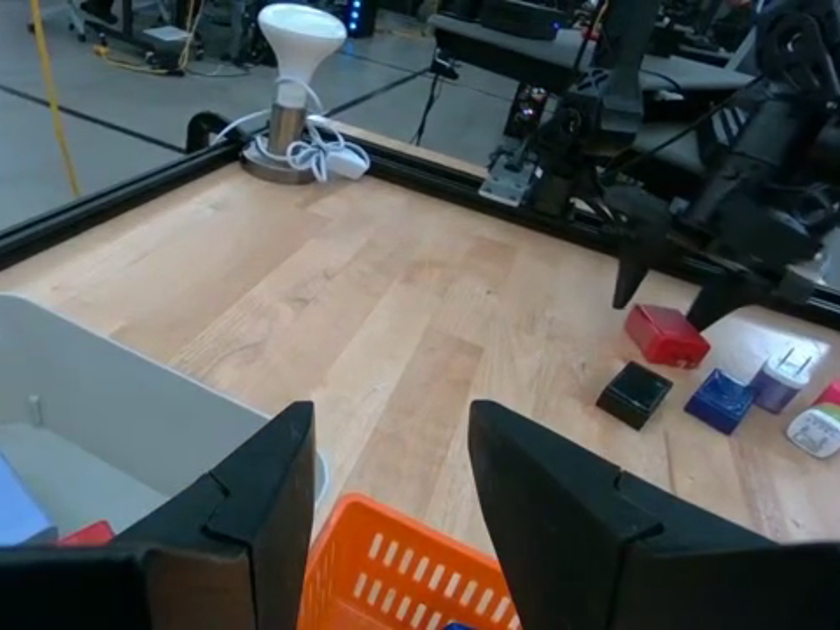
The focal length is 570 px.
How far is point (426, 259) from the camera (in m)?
0.558
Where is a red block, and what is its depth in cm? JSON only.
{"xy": [672, 343], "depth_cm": 46.8}
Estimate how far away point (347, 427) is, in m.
0.355
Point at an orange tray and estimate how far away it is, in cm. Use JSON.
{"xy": [392, 576], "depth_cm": 24.4}
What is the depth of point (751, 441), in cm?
41.7
